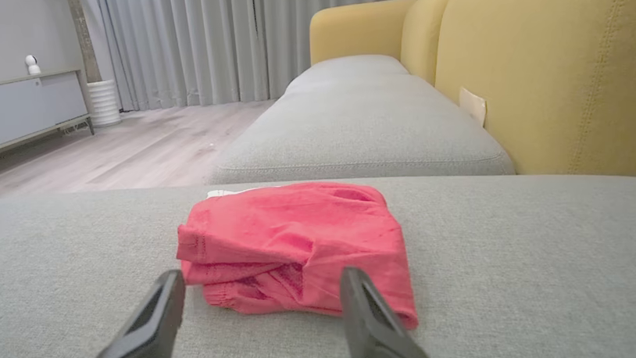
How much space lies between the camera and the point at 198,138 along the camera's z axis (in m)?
2.580

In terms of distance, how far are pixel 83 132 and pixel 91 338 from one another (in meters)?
3.515

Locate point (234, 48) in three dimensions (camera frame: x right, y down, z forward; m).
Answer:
(-0.815, -1.240, 3.865)

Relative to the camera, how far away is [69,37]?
332.3 cm

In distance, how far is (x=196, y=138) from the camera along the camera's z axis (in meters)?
2.584

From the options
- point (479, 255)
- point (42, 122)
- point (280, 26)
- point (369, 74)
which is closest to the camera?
point (479, 255)

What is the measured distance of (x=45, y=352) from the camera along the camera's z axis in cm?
21.7

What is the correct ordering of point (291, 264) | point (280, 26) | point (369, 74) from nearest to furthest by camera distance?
1. point (291, 264)
2. point (369, 74)
3. point (280, 26)

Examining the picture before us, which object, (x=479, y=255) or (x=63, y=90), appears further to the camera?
(x=63, y=90)

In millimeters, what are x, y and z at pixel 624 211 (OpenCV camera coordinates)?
(274, 31, 382)

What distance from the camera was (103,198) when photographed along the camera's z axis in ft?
1.593

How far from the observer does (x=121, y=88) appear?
13.294 ft

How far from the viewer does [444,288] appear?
267mm

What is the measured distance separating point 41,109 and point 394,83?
238.8 cm

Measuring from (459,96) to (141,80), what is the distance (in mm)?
3683

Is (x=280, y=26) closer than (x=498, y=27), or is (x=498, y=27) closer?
(x=498, y=27)

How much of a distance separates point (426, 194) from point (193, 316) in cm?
28.2

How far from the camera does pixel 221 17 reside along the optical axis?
148.46 inches

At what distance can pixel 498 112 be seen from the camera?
875 mm

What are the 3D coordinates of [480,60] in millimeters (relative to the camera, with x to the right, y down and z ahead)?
(382, -275, 1046)

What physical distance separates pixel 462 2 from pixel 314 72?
102.3cm

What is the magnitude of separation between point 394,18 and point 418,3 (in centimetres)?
60.5

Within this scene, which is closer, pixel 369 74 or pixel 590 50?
pixel 590 50
